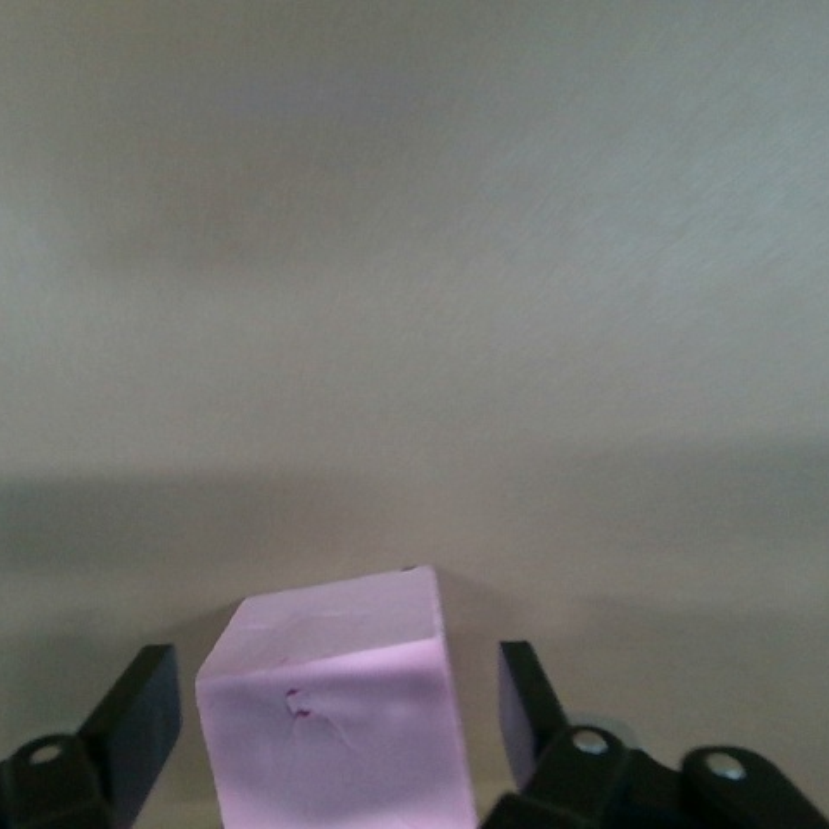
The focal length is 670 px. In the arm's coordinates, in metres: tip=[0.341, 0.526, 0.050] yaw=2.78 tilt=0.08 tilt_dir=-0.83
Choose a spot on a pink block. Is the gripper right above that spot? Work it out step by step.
Pink block: pixel (337, 710)
Going straight down, the gripper lands at: (339, 660)
Gap right in the image: about -0.001 m
Gap up in the image: about -0.012 m
Image right, in the arm's axes = (cos(yaw), sin(yaw)) = (cos(2.78), sin(2.78)) = (-0.935, 0.354)
Image up, in the arm's axes = (-sin(yaw), cos(yaw)) = (-0.354, -0.935)
Move = gap right * image right + gap up * image up = -0.001 * (-0.935, 0.354) + (-0.012) * (-0.354, -0.935) = (0.005, 0.011) m
New position = tip + move = (0.341, 0.526) + (0.005, 0.011) = (0.346, 0.537) m
Length of the move = sqrt(0.005^2 + 0.011^2) = 0.012 m
Lined up (within 0.02 m)? 0.012 < 0.02, so yes
